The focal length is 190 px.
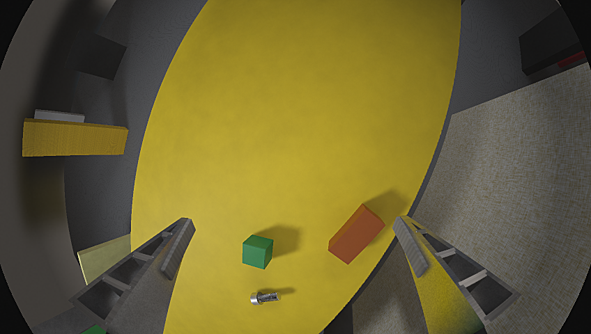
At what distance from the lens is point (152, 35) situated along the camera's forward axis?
3.623 ft

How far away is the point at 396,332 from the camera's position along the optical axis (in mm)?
416

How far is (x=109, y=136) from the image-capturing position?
3.272ft

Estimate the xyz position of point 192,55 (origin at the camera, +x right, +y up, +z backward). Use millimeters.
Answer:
(-205, 221, -301)

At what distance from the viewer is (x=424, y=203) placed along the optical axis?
0.733 m

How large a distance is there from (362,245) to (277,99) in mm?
234

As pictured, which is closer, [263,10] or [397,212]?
[397,212]

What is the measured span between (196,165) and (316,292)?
29.5cm

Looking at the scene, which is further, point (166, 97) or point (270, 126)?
point (166, 97)

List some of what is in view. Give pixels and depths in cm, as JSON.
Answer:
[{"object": "block", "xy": [355, 234], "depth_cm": 22.5}, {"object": "bolt", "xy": [264, 297], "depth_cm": 27.1}]

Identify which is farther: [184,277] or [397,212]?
[184,277]

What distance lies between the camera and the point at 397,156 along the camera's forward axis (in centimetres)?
23.9

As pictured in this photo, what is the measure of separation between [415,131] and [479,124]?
0.586m

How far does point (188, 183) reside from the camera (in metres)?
0.310

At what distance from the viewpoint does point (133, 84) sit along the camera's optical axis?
115.2cm

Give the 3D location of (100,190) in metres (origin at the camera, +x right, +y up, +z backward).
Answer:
(-2.155, -0.258, -1.353)

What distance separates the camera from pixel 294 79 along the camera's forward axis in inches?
10.36

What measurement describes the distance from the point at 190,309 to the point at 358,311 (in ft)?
2.651
